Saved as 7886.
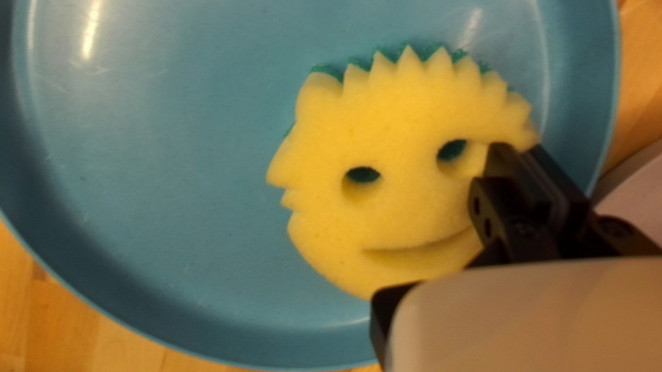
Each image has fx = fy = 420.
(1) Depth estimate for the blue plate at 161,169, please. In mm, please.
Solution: Maybe 190 millimetres.
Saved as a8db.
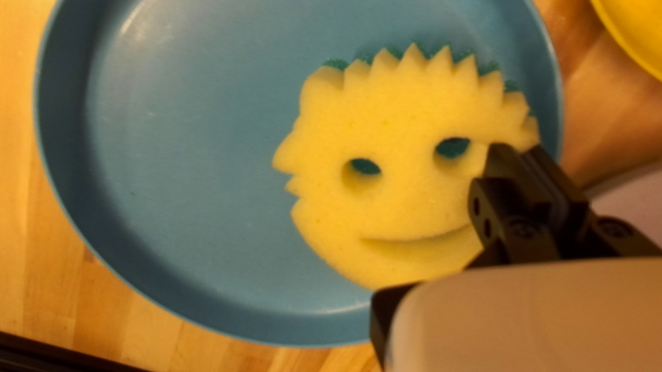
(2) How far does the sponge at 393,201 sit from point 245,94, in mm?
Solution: I get 98 millimetres.
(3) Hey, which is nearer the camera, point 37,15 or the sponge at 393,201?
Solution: It's the sponge at 393,201.
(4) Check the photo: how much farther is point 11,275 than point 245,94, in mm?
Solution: I'd say 71 millimetres.
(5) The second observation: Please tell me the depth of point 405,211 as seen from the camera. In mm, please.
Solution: It's about 162 millimetres away.
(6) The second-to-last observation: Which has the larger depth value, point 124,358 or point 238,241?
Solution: Point 124,358.
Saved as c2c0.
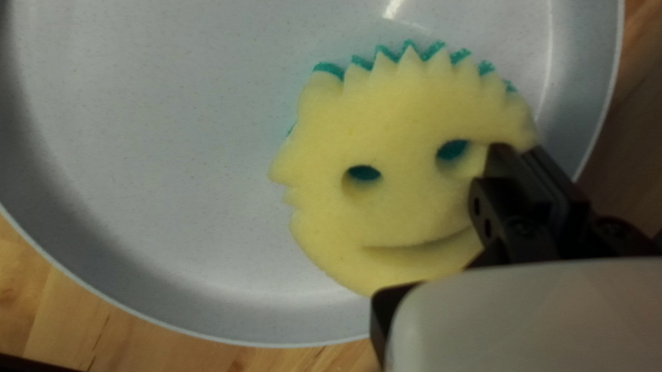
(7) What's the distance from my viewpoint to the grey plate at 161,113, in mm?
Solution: It's roughly 177 millimetres from the lens.
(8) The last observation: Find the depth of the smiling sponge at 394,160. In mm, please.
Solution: That's 152 millimetres.
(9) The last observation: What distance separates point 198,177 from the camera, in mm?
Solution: Estimated at 193 millimetres.
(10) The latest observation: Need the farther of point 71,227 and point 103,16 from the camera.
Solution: That would be point 71,227.
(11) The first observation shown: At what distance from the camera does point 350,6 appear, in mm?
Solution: Depth: 164 millimetres.
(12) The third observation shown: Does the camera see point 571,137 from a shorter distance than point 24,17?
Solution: No.
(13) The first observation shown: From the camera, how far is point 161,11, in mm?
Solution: Roughly 163 millimetres from the viewpoint.
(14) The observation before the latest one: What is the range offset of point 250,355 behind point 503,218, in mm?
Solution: My estimate is 197 millimetres.
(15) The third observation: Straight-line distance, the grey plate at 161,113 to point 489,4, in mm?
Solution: The distance is about 142 millimetres.
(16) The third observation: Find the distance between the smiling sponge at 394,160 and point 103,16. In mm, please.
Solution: I'd say 120 millimetres.
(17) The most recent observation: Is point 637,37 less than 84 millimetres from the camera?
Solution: No.
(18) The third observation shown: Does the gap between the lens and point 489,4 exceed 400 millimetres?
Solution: No.
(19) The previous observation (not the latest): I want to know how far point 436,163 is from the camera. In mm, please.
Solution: About 155 millimetres from the camera.
